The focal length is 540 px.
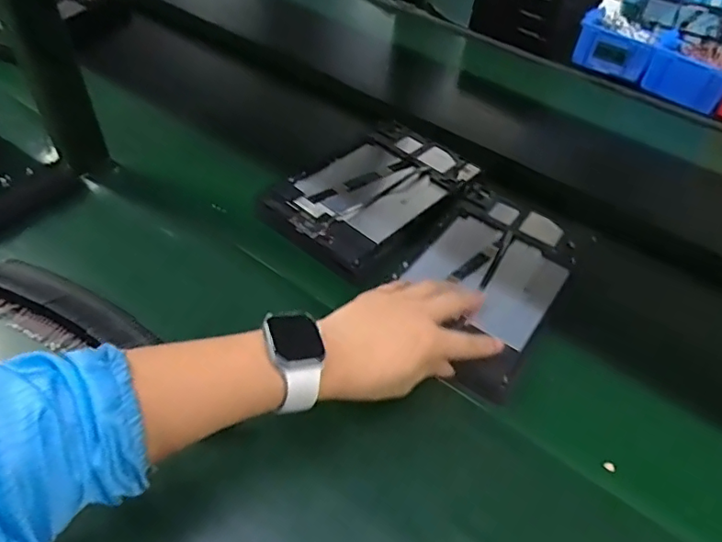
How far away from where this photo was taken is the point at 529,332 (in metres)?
0.496

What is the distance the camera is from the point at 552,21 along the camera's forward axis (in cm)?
84.8

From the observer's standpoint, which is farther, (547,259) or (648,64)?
(648,64)

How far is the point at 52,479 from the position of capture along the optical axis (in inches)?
10.82

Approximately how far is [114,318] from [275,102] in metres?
0.695

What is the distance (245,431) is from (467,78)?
85.6cm

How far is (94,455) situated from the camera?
0.291 metres

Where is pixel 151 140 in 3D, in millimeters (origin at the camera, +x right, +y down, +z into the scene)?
(-281, -175, 723)

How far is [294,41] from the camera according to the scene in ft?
7.371

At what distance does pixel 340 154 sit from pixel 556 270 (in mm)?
289

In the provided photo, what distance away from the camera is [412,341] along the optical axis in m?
0.422

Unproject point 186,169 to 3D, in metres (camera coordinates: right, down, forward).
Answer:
(-0.257, -0.150, 0.798)

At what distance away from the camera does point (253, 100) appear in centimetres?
102.8

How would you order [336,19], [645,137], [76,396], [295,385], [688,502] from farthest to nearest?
[336,19], [645,137], [688,502], [295,385], [76,396]

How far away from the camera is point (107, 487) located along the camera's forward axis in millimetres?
303

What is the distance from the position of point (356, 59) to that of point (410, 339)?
1808mm

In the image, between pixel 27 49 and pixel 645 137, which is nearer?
pixel 27 49

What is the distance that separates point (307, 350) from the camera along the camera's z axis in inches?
14.46

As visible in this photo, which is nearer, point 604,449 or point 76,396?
point 76,396

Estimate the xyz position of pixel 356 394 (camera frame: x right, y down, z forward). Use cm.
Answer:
(-0.3, 9.3, 40.7)

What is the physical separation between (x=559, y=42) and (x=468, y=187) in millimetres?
437

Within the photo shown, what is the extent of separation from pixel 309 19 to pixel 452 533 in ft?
6.960

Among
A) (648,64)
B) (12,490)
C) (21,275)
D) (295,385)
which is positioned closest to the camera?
(12,490)
